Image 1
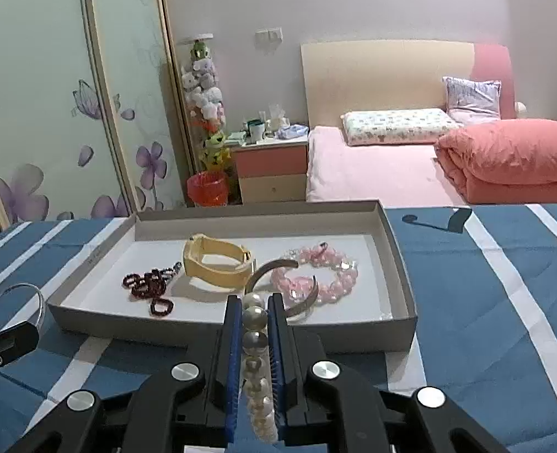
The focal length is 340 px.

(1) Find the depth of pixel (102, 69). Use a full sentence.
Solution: The photo places pixel (102, 69) at a depth of 133.0 cm.
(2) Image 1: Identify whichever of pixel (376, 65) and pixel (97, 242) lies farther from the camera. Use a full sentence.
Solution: Comparing pixel (376, 65) with pixel (97, 242), the object at greater depth is pixel (376, 65).
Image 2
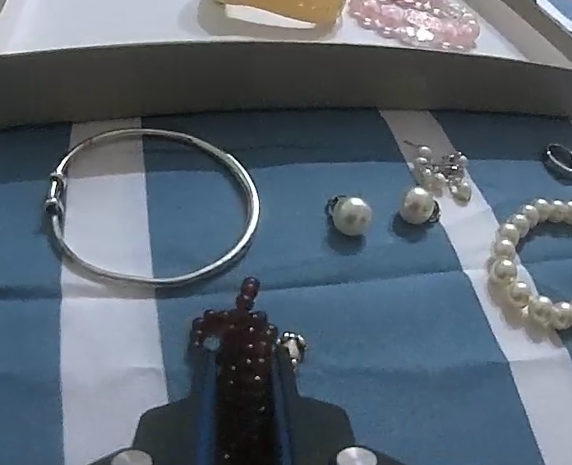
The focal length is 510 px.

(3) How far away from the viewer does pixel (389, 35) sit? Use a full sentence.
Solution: The estimated depth of pixel (389, 35) from the camera is 27.3 cm.
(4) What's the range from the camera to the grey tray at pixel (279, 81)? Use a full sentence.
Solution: The range from the camera to the grey tray at pixel (279, 81) is 19.5 cm.
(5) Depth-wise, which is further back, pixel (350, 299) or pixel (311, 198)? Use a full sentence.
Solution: Of the pair pixel (350, 299) and pixel (311, 198), the one farther out is pixel (311, 198).
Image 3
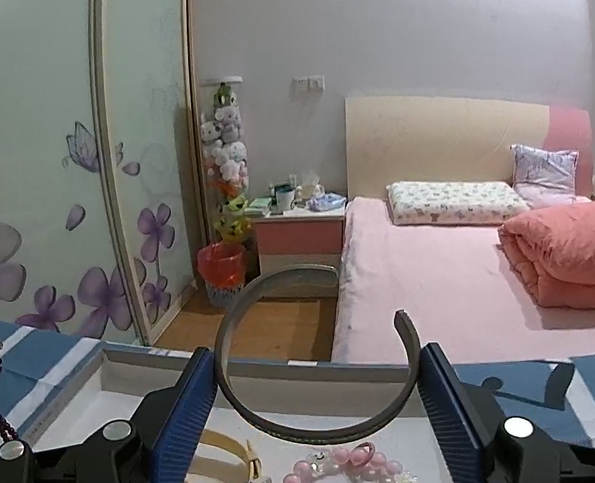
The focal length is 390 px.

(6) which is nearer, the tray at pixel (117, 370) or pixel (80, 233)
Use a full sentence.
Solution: Measured from the camera, the closer of the tray at pixel (117, 370) and pixel (80, 233) is the tray at pixel (117, 370).
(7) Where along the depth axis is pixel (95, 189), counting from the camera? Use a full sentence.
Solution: Pixel (95, 189) has a depth from the camera of 137.4 cm.
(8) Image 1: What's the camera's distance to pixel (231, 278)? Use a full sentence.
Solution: In camera coordinates, pixel (231, 278) has a depth of 31.9 cm.
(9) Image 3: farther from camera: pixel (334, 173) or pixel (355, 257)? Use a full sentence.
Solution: Between pixel (334, 173) and pixel (355, 257), the object deeper in the scene is pixel (334, 173).
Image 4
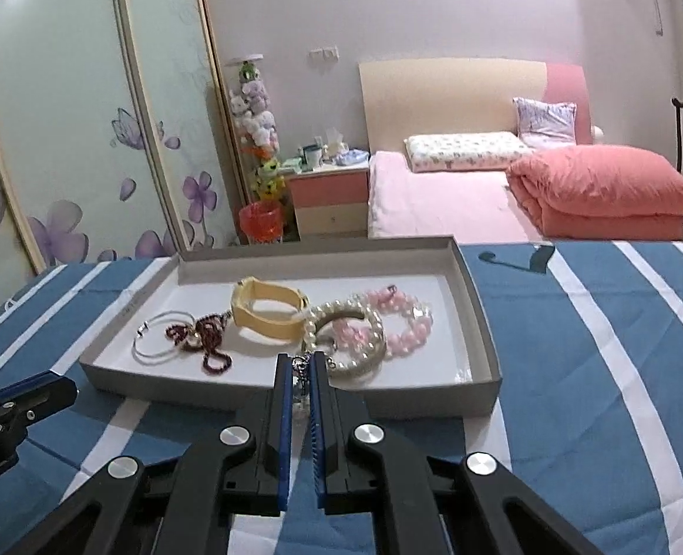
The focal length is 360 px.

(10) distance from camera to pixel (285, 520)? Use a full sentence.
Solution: By my estimate, pixel (285, 520) is 16.9 cm from the camera.
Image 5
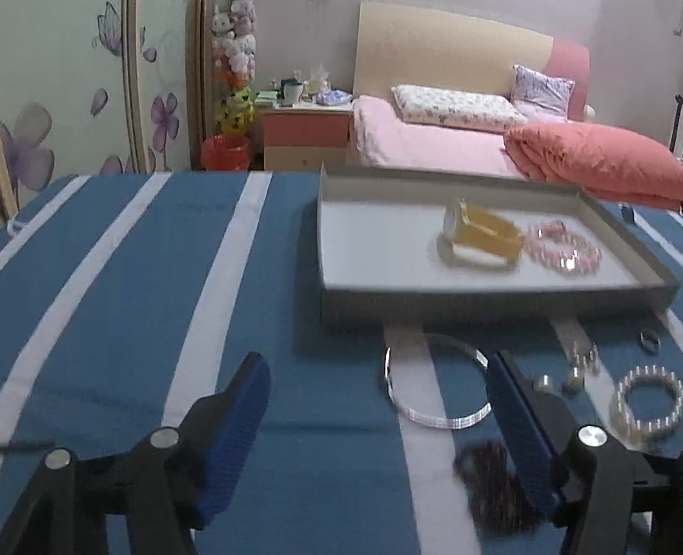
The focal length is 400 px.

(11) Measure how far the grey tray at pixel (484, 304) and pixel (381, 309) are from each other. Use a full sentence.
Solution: The 3D distance between the grey tray at pixel (484, 304) and pixel (381, 309) comes to 7.1 cm.
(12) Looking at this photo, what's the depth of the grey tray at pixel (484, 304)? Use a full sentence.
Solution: The grey tray at pixel (484, 304) lies at roughly 25.6 cm from the camera.
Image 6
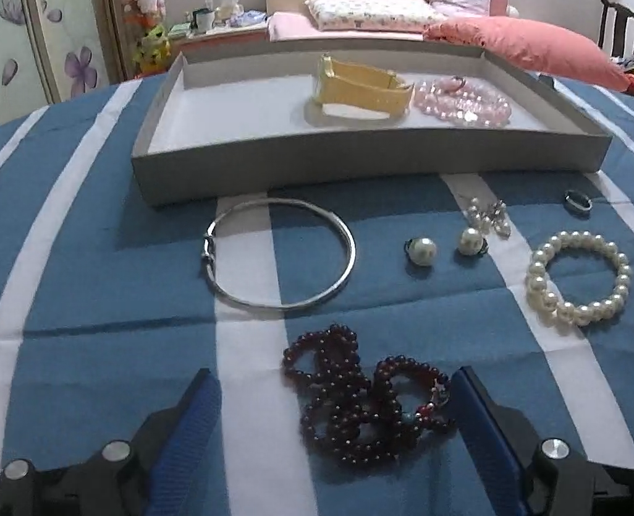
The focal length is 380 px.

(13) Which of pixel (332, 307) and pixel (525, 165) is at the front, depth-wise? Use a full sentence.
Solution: Between pixel (332, 307) and pixel (525, 165), the one closer to the camera is pixel (332, 307).
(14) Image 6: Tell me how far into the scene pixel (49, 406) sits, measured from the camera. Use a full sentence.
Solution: From the lens, pixel (49, 406) is about 12.0 cm away.
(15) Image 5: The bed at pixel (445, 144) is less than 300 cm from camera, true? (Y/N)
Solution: Y
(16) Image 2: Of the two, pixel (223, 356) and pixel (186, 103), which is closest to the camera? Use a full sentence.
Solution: Between pixel (223, 356) and pixel (186, 103), the lens is nearest to pixel (223, 356).
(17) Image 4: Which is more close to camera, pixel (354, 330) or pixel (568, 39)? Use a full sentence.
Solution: In the depth comparison of pixel (354, 330) and pixel (568, 39), the closer one is pixel (354, 330).
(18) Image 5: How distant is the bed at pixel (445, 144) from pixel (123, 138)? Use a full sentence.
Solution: Taking depth into account, pixel (123, 138) and the bed at pixel (445, 144) are 129.4 cm apart.
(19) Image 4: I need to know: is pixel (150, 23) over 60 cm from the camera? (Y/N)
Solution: Y
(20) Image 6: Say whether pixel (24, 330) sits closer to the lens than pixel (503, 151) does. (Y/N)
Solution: Y
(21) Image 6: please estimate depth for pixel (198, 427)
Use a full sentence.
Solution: The distance between the camera and pixel (198, 427) comes out to 9.6 cm.
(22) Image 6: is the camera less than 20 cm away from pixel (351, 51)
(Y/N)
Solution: N
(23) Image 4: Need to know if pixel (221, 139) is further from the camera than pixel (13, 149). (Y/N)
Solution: Y
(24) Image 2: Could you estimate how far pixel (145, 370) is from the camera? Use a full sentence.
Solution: Pixel (145, 370) has a depth from the camera of 12.6 cm.
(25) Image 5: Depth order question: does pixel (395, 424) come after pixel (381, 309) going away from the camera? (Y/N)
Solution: N
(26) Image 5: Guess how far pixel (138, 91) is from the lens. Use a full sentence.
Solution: Seen from the camera, pixel (138, 91) lies at a depth of 124.4 cm.
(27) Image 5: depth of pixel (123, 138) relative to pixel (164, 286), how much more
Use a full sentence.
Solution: The camera's distance to pixel (123, 138) is greater than its distance to pixel (164, 286) by 98.0 cm.
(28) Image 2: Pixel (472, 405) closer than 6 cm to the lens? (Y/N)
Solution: N
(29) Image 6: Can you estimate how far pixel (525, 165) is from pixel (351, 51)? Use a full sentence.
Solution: The vector from pixel (351, 51) to pixel (525, 165) has a length of 21.3 cm.
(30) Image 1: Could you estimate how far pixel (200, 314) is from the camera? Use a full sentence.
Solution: Pixel (200, 314) appears at a camera distance of 29.8 cm.
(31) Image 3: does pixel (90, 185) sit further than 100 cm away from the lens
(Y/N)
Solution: Y
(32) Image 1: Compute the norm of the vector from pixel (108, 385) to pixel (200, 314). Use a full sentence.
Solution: The straight-line distance between pixel (108, 385) and pixel (200, 314) is 10.7 cm.
